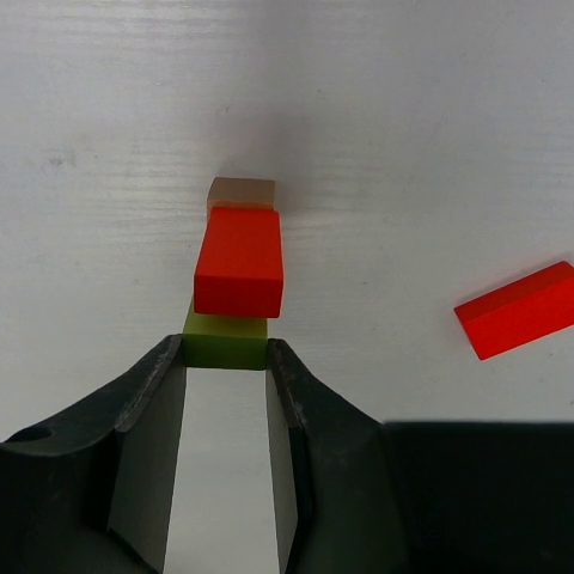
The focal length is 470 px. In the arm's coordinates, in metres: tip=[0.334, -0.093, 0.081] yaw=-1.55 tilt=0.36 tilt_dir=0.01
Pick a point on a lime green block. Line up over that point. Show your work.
Lime green block: at (218, 341)
Spot straight below the gripper: (226, 347)
Error right in the image ≈ -0.002 m
Error up in the image ≈ 0.010 m
Image right, in the arm's axes = (cos(yaw), sin(yaw)) = (cos(-1.55), sin(-1.55)) = (0.021, -1.000)
Image up, in the arm's axes = (-sin(yaw), cos(yaw)) = (1.000, 0.021)
Move = error right × image right + error up × image up = -0.002 × (0.021, -1.000) + 0.010 × (1.000, 0.021) = (0.010, 0.002) m
Target = tip + move = (0.334, -0.093) + (0.010, 0.002) = (0.344, -0.091) m
Length of the move = √(0.010² + 0.002²) = 0.010 m
Lined up to begin with (within 0.02 m)? 0.010 < 0.02, so yes
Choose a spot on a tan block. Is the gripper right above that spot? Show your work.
Tan block: at (231, 191)
Spot straight below the gripper: (226, 347)
Error right in the image ≈ 0.001 m
Error up in the image ≈ 0.036 m
Image right, in the arm's axes = (cos(yaw), sin(yaw)) = (cos(-1.55), sin(-1.55)) = (0.021, -1.000)
Image up, in the arm's axes = (-sin(yaw), cos(yaw)) = (1.000, 0.021)
Move = error right × image right + error up × image up = 0.001 × (0.021, -1.000) + 0.036 × (1.000, 0.021) = (0.036, 0.000) m
Target = tip + move = (0.334, -0.093) + (0.036, 0.000) = (0.370, -0.093) m
Length of the move = √(0.036² + 0.000²) = 0.036 m
Lined up (within 0.02 m)? 0.036 ≥ 0.02, so no
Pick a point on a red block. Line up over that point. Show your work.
Red block: at (548, 301)
Spot straight below the gripper: (226, 347)
Error right in the image ≈ 0.134 m
Error up in the image ≈ -0.011 m (measured in the arm's xy plane; from this camera angle, the point appears above the landing spot)
Image right, in the arm's axes = (cos(yaw), sin(yaw)) = (cos(-1.55), sin(-1.55)) = (0.021, -1.000)
Image up, in the arm's axes = (-sin(yaw), cos(yaw)) = (1.000, 0.021)
Move = error right × image right + error up × image up = 0.134 × (0.021, -1.000) + (-0.011) × (1.000, 0.021) = (-0.008, -0.134) m
Target = tip + move = (0.334, -0.093) + (-0.008, -0.134) = (0.326, -0.227) m
Length of the move = √((-0.008)² + (-0.134)²) = 0.134 m
Lined up to begin with (within 0.02 m)? 0.134 ≥ 0.02, so no
